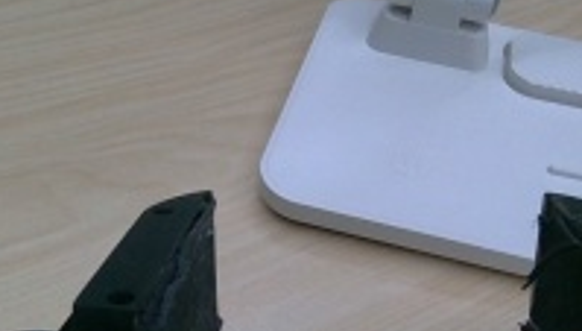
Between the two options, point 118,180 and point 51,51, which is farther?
point 51,51

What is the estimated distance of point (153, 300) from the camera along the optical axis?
74 mm

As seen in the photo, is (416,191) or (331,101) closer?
(416,191)

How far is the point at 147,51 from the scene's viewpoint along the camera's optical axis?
0.266 metres

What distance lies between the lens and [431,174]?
202 mm

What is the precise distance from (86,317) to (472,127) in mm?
174

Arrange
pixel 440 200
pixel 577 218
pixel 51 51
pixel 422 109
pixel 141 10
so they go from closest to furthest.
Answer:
pixel 577 218 < pixel 440 200 < pixel 422 109 < pixel 51 51 < pixel 141 10

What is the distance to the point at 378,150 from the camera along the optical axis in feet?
0.683

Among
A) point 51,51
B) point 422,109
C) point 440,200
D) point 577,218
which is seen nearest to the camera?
point 577,218

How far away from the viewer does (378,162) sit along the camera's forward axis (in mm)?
205

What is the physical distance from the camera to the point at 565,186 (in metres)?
0.202

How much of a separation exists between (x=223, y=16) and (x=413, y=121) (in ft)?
0.369

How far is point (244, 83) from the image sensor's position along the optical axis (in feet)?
0.836

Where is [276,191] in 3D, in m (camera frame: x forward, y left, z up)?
(0.194, 0.004, -0.008)

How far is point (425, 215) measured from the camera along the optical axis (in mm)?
190

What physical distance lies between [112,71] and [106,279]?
19.1cm

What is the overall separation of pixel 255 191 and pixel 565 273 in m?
0.133

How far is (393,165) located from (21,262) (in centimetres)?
11.5

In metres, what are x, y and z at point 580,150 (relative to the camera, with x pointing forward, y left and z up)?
(0.214, -0.100, 0.005)

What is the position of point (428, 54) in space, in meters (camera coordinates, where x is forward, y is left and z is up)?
(0.242, -0.052, 0.042)

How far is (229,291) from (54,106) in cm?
10.4

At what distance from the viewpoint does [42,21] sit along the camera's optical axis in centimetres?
27.7

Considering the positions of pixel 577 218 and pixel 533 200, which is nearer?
pixel 577 218
